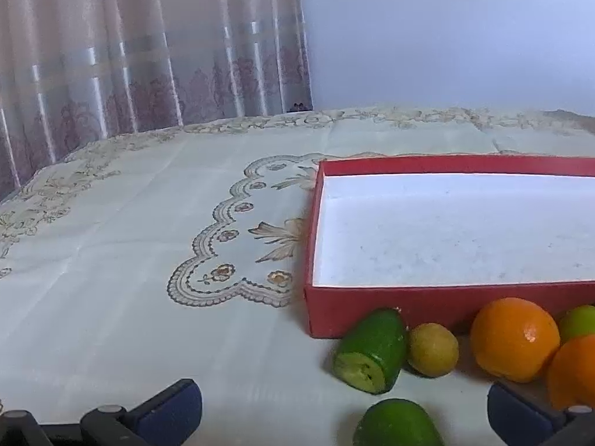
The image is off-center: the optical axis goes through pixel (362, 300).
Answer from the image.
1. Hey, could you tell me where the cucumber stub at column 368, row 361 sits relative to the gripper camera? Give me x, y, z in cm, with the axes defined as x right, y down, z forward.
(1.0, 3.6, 18.6)
